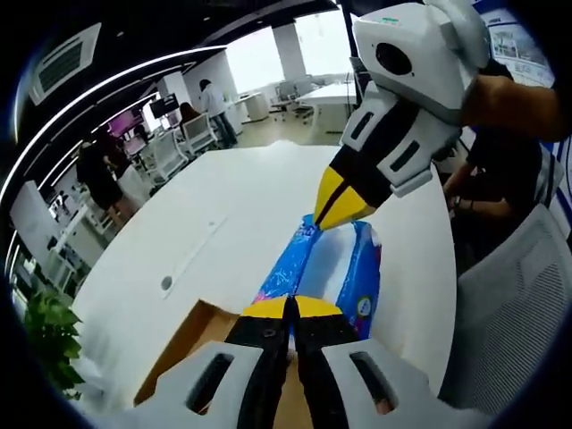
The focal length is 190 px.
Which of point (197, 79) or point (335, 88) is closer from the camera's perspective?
point (335, 88)

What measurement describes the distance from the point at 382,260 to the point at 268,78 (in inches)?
212.62

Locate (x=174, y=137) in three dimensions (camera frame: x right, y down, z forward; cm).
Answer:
(-162.1, -104.4, 208.7)

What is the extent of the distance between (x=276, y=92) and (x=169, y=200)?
4492 mm

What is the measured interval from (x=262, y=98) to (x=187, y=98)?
303.3cm

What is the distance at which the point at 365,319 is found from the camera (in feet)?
0.382

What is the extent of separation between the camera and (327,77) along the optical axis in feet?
12.084

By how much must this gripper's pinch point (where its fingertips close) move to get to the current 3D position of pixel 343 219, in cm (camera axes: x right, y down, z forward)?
(4.1, -4.6, 1.3)

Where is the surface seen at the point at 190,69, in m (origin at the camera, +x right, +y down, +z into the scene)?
(-3.444, -4.873, 4.309)

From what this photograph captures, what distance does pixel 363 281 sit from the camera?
0.425 feet

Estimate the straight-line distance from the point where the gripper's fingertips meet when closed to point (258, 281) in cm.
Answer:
24.2

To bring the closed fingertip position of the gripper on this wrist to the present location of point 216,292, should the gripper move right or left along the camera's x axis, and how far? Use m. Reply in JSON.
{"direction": "left", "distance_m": 0.151}

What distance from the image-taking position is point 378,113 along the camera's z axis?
11.6cm

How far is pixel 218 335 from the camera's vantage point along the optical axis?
0.254m

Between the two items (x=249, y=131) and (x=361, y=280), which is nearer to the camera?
(x=361, y=280)

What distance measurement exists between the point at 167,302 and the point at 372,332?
0.424 m

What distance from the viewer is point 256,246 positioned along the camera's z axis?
0.411 metres

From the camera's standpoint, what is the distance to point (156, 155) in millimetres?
1878

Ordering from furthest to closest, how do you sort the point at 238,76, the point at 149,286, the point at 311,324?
the point at 238,76 > the point at 149,286 > the point at 311,324

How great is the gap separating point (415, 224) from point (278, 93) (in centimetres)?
476.4

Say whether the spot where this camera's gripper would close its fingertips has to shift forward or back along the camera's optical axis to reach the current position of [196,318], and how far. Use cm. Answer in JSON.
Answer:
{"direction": "forward", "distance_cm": 13.8}

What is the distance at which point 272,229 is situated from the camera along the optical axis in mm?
440

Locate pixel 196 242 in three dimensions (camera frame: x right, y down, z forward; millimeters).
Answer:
(-261, 80, 462)

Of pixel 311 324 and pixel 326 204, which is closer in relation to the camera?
pixel 311 324

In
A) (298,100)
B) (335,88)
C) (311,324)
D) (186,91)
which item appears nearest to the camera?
(311,324)

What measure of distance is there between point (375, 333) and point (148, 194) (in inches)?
114.61

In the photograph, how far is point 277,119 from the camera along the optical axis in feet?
13.814
